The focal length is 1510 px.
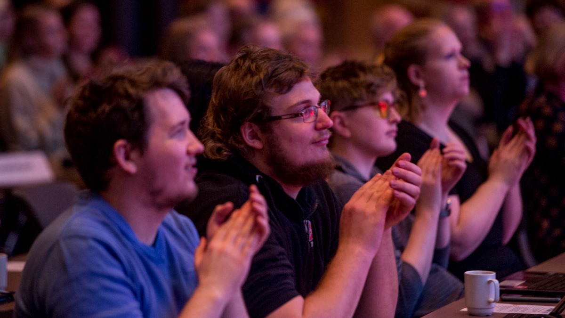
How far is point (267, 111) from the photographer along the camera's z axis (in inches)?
161

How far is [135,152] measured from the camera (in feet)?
10.2

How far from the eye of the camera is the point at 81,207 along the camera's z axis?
123 inches

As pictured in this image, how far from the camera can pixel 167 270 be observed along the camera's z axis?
3221 millimetres

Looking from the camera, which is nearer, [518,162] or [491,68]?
[518,162]

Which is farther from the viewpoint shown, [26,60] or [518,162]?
[26,60]

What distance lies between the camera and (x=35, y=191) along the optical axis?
6.65m

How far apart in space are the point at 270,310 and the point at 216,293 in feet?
1.91

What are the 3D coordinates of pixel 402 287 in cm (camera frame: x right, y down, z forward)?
(38, 41, 481)

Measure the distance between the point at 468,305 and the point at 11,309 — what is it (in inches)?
48.3

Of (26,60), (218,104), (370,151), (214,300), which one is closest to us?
(214,300)

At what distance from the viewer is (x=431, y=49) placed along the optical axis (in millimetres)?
6397

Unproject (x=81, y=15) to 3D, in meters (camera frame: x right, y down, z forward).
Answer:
(-1.47, -1.05, 11.06)

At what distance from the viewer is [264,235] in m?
3.08

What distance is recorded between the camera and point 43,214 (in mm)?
6545

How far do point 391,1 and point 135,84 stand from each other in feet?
50.2

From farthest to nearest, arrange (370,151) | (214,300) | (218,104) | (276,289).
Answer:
(370,151), (218,104), (276,289), (214,300)

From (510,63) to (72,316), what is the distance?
31.2 ft

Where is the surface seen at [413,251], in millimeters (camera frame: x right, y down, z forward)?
(432, 306, 4978)

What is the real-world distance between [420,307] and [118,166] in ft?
7.35

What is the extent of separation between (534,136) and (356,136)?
946 millimetres

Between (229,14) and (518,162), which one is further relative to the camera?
(229,14)

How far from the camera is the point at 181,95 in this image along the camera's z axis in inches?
131
